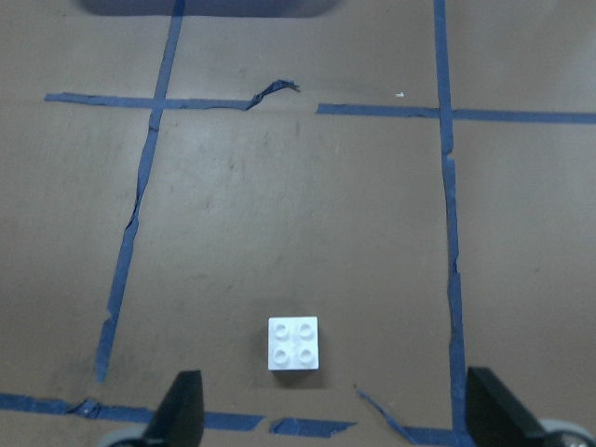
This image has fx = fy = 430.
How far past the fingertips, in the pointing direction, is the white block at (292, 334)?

~4.4 inches

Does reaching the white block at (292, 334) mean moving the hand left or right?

left

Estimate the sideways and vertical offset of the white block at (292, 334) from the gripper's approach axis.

0.7 inches left / 1.0 inches down

